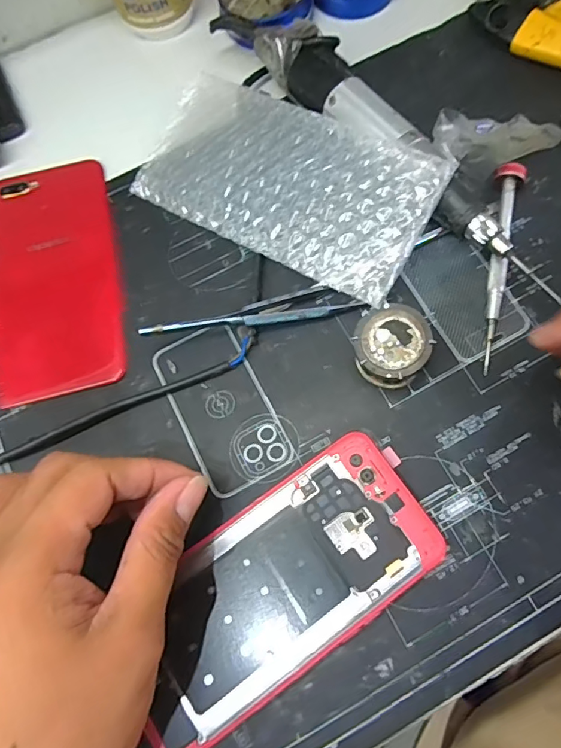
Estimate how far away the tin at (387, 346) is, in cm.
24.9
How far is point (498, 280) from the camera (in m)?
0.256
